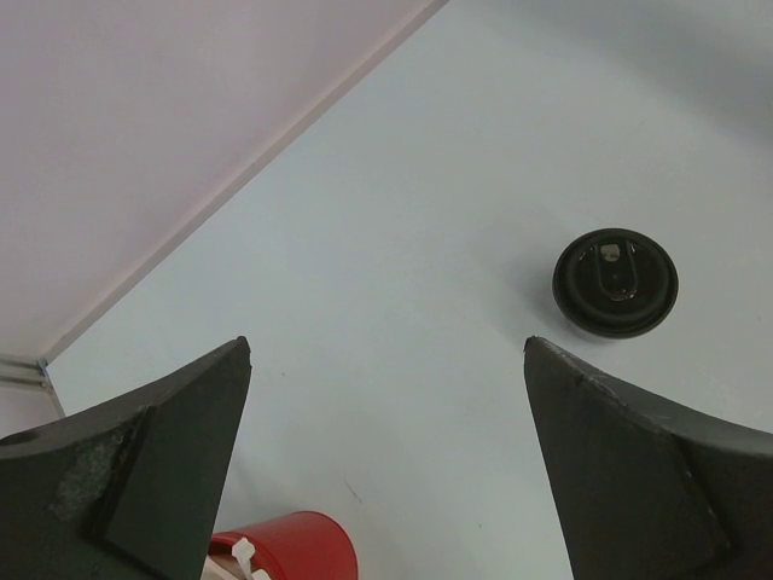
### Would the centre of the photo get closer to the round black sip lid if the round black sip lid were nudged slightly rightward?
no

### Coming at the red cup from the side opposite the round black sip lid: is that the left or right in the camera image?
left

